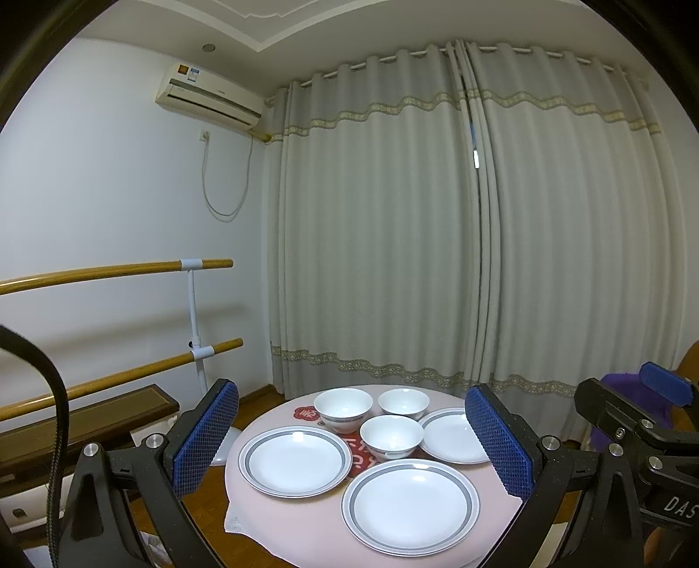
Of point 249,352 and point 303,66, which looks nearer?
point 303,66

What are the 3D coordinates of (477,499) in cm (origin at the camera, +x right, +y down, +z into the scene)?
(18.6, 28.4, 31.1)

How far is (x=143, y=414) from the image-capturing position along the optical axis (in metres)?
0.986

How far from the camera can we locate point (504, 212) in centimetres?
117.5

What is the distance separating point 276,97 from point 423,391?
7.303ft

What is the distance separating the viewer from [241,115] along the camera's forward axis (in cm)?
156.2

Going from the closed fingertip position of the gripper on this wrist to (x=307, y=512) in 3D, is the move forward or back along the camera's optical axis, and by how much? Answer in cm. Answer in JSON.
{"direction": "forward", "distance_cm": 19.2}

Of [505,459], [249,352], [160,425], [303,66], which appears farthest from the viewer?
[249,352]

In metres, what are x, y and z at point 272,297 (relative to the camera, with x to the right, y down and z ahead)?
(-0.578, -0.056, 2.066)

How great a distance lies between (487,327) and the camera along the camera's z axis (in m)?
1.293

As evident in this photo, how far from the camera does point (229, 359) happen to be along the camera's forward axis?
186.5 centimetres

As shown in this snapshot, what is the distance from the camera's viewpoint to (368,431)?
1.672 ft

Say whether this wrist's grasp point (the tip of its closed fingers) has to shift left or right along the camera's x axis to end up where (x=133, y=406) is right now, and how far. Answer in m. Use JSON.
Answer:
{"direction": "left", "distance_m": 1.068}

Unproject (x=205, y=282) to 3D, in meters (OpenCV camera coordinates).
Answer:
(-0.940, -0.145, 1.666)

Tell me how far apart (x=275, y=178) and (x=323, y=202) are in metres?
0.503

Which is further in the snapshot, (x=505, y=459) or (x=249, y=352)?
(x=249, y=352)

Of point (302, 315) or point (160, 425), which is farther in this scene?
point (302, 315)

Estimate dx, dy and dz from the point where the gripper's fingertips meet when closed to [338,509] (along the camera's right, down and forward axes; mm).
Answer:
(-16, 262, 204)

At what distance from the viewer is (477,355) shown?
4.393 ft

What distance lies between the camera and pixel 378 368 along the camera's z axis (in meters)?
1.708

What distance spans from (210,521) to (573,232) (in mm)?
2134

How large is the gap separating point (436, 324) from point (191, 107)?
201.0 centimetres

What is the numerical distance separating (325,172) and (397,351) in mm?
1200

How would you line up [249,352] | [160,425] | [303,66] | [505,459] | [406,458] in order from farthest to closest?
1. [249,352]
2. [303,66]
3. [160,425]
4. [406,458]
5. [505,459]

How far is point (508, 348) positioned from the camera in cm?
129.3

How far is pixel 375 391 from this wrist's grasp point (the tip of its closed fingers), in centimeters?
67.5

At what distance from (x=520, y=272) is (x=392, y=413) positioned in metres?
1.063
